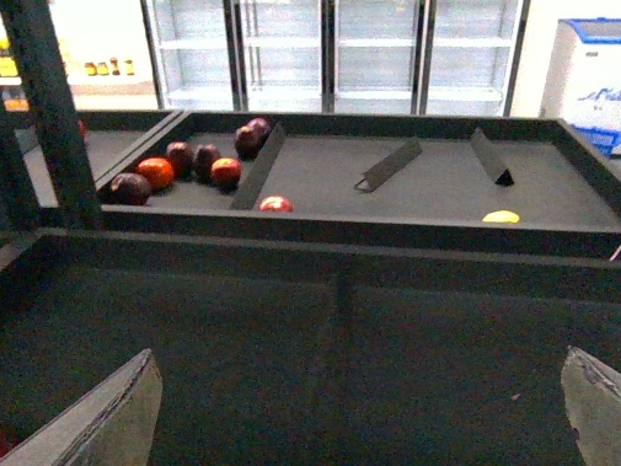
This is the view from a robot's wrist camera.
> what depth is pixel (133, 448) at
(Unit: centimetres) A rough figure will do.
8 cm
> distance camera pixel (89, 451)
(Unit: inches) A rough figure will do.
3 in
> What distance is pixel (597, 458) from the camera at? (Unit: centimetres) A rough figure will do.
9 cm
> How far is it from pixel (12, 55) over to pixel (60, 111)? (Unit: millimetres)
103 mm
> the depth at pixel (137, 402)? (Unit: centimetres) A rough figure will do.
9 cm
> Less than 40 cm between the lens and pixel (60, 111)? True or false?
false
